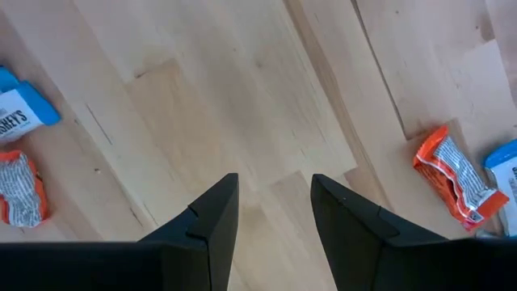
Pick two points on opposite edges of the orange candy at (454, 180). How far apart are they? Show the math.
Real span ≈ 3.4 cm
Opposite edges: (439, 194), (472, 165)
Apparent span = √((472 − 439)² + (194 − 165)²) = 44 px
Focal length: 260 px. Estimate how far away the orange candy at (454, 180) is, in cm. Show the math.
Distance from the camera = focal length × real span ÷ apparent span = 260 × 3.4 ÷ 44 = 20.1 cm
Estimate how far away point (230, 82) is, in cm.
19.8
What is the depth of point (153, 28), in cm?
18.8
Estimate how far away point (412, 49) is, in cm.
19.5
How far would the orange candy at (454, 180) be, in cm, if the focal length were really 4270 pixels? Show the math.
Distance from the camera = focal length × real span ÷ apparent span = 4270 × 3.4 ÷ 44 = 330.0 cm
